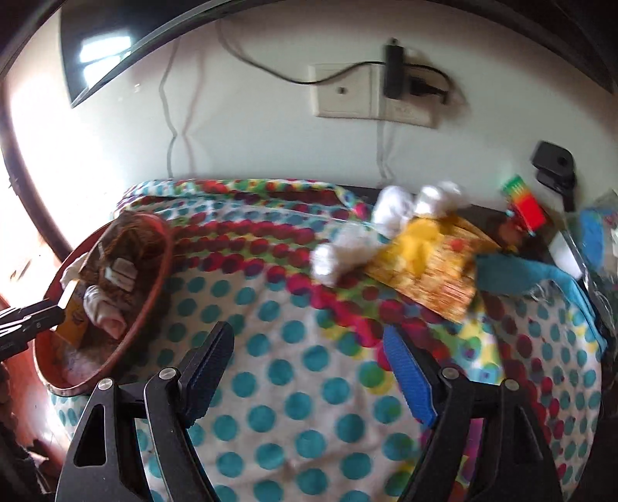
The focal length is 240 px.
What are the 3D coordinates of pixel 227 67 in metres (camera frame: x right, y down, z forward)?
(-0.129, -0.312, 0.267)

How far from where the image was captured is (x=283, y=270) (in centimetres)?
27.0

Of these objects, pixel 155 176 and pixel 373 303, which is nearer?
pixel 373 303

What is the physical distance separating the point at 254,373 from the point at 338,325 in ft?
0.30

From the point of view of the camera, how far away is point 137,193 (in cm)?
40.4

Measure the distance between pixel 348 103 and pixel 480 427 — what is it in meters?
0.41

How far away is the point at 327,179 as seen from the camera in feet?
1.28

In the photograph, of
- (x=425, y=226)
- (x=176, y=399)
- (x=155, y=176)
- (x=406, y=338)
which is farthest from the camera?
(x=155, y=176)

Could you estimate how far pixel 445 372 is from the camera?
0.07m

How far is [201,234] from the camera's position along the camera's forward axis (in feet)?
1.08

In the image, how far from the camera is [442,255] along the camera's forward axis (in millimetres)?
203

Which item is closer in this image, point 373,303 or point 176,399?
point 176,399

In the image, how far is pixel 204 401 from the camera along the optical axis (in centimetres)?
7.2

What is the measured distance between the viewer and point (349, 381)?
0.18 metres

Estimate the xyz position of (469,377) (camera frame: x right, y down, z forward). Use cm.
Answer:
(14.7, 10.4, 16.1)

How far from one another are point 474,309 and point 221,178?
0.48 meters

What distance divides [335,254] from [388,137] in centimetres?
21.8

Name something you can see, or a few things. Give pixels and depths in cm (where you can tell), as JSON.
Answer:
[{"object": "colourful box", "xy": [525, 205]}, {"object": "red tray", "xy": [155, 278]}, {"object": "yellow packet", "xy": [421, 247], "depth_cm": 22.1}, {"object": "cloth", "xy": [290, 406], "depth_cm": 17.0}]
